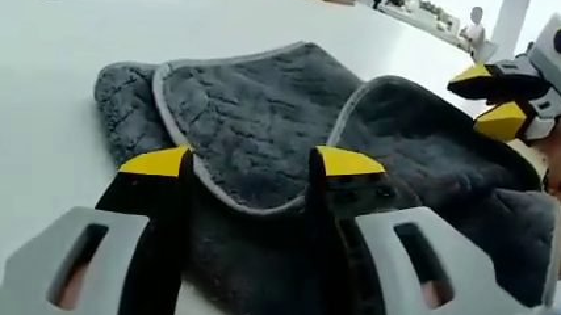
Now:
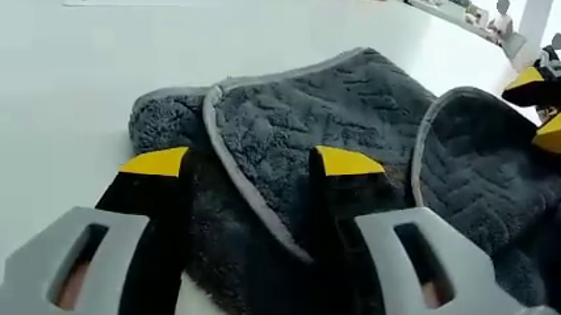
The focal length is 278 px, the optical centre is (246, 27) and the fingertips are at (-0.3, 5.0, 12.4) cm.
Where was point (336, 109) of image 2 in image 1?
[270, 90]
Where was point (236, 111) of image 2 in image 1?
[180, 84]
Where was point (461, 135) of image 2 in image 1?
[386, 118]
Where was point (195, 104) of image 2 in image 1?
[146, 74]
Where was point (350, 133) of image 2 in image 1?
[276, 108]
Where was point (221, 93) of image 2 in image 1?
[169, 70]
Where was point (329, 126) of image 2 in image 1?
[258, 101]
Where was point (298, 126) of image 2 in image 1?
[232, 100]
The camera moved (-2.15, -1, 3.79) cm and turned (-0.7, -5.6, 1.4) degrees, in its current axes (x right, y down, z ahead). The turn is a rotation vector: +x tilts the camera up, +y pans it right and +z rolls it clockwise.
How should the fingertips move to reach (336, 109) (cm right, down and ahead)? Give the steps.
In image 1: (270, 90)
Lens distortion: too large to triangulate
Depth by eye ≈ 18.0 cm
Right of the camera ≈ 6.3 cm
Down from the camera ≈ 5.7 cm
From the fingertips = (right, down, depth) - fingertips = (6.3, 5.7, 18.0) - (-0.3, 5.0, 12.4) = (6.6, 0.7, 5.6) cm
Between the fingers? no
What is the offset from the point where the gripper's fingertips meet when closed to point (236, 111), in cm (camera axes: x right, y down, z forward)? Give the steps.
In image 1: (180, 84)
Lens distortion: small
Corrected for the turn = (180, 84) rotated by (0.7, 5.6, -1.4) degrees = (210, 81)
Disparity in y = 81 - 111 = -30 px
Pixels from centre = 81 - 27 = 54 px
Depth = (focal length × move down - pixels from centre × move ahead) / disparity = (278 × (-1) - 54 × 3.79) / (-30) = (-278 - 204.66) / (-30) = -482.66 / (-30) = 16.1 cm
Right of the camera = (x - centre x) × depth / focal length = (236 - 246) × 16.1 / 278 = -0.6 cm
Down from the camera = (y - centre y) × depth / focal length = (111 - 27) × 16.1 / 278 = 4.9 cm
From the fingertips = (right, down, depth) - fingertips = (-0.6, 4.9, 16.1) - (-0.3, 5.0, 12.4) = (-0.3, -0.1, 3.7) cm
Between the fingers? no
